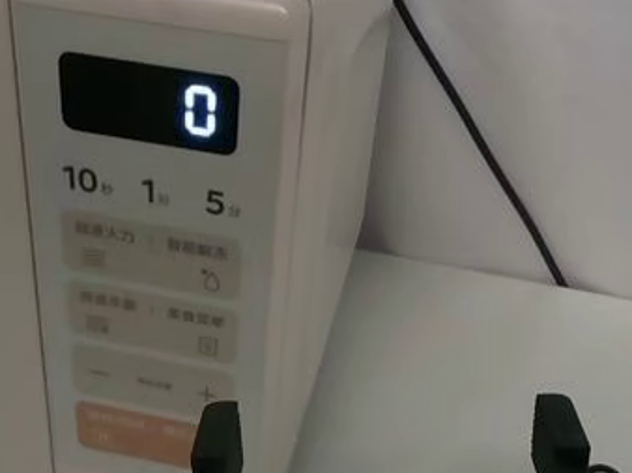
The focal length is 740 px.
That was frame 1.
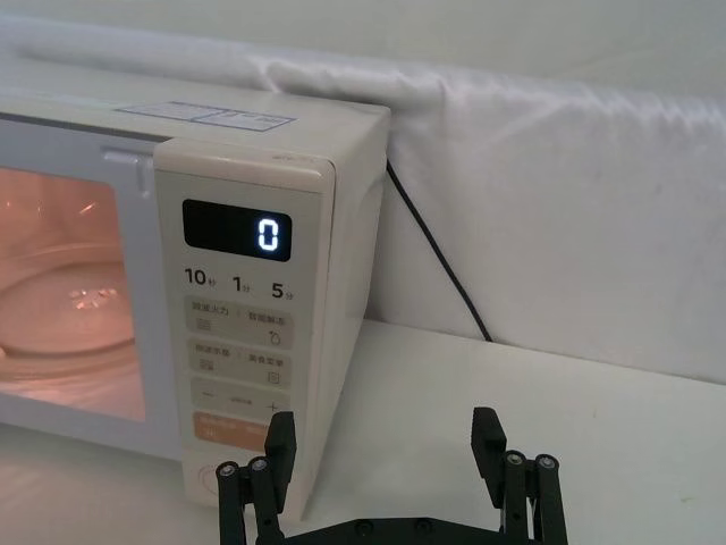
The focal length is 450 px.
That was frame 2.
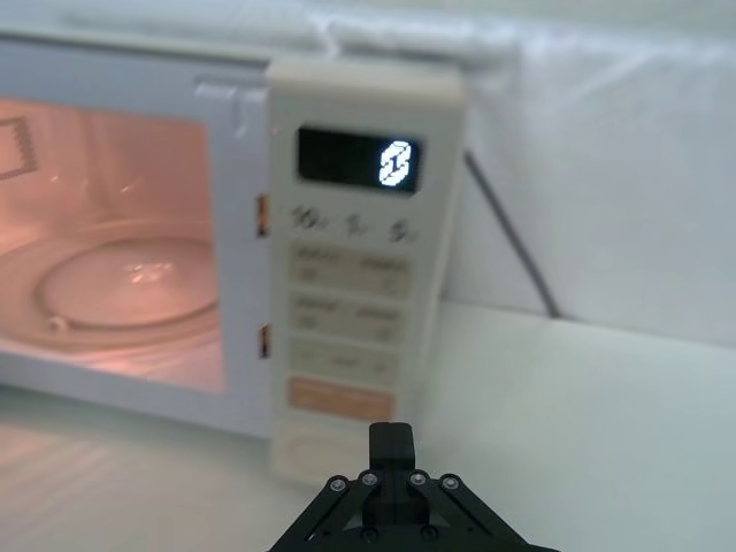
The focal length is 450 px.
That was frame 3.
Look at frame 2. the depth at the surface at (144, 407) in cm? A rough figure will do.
~28 cm.
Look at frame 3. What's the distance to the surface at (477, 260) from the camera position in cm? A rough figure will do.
~30 cm.
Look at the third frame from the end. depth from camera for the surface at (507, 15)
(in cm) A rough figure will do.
~45 cm.
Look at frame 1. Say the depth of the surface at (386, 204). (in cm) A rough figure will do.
~55 cm.
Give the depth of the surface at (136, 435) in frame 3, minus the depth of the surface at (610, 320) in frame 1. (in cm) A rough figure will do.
-30 cm.
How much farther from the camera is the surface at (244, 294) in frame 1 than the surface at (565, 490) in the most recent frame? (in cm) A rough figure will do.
4 cm.
